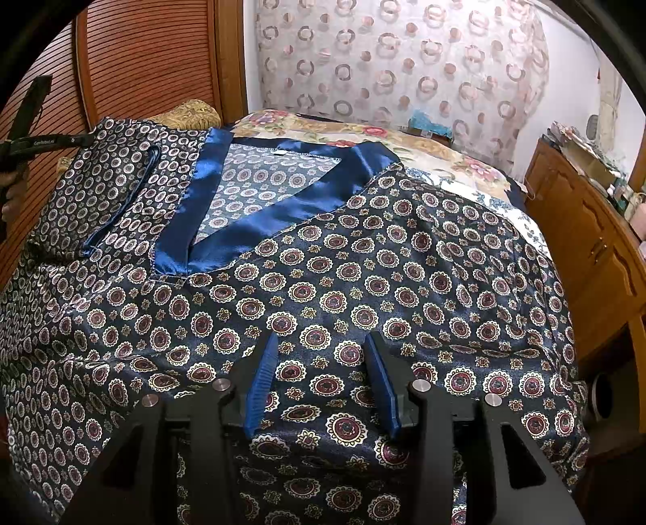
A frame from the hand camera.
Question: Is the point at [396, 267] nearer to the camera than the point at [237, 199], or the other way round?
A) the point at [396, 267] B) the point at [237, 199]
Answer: A)

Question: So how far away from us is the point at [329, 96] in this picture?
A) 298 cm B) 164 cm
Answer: B)

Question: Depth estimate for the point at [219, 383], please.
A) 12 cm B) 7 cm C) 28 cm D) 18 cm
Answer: B)

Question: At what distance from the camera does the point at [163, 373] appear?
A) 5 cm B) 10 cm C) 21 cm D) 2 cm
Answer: B)

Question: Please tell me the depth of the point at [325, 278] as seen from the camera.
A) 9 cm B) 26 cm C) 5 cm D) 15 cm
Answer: D)

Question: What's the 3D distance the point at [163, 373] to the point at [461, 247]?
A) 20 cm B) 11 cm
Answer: A)

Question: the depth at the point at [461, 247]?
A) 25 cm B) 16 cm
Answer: B)

